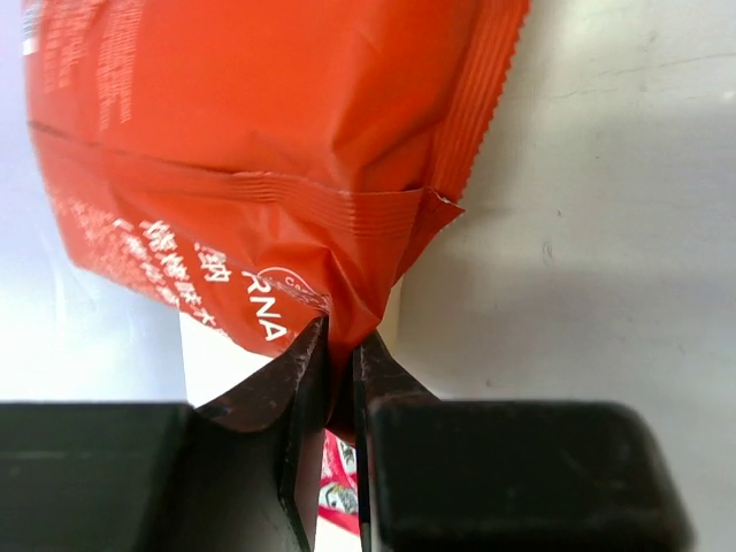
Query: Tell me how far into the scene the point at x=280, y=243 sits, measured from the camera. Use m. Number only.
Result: 0.126
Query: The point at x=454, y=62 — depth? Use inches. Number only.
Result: 4.1
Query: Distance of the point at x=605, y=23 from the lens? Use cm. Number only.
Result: 11.6
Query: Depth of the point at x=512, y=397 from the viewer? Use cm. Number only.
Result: 15.4
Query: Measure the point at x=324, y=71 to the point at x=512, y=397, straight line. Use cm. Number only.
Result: 11.8
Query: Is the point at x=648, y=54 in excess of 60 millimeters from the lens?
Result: Yes
